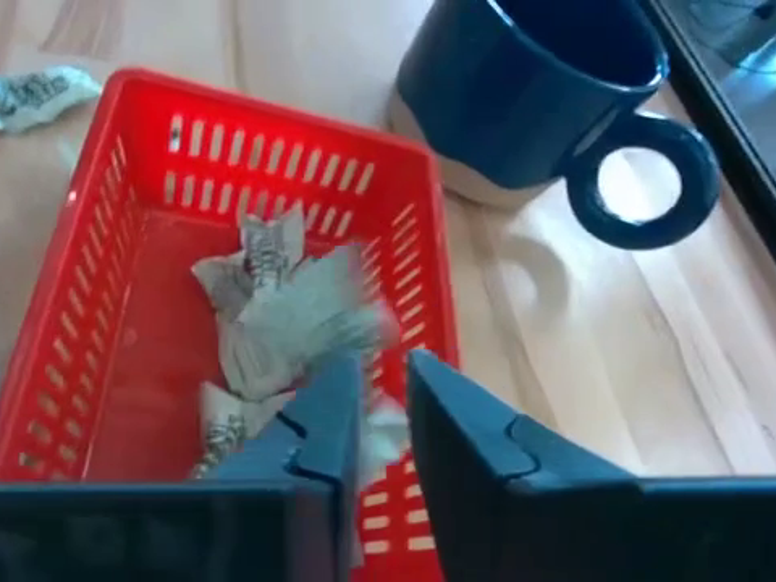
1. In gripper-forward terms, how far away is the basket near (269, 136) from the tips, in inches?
roughly 3.7 inches
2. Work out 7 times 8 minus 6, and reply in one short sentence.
Seven times eight minus six is 50.
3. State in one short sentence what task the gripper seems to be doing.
The gripper seems to be moving small wrapped packets into or out of a red basket.
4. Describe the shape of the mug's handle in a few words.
a rounded ring
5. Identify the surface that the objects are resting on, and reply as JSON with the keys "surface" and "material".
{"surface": "tabletop", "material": "light wood or wood-look"}
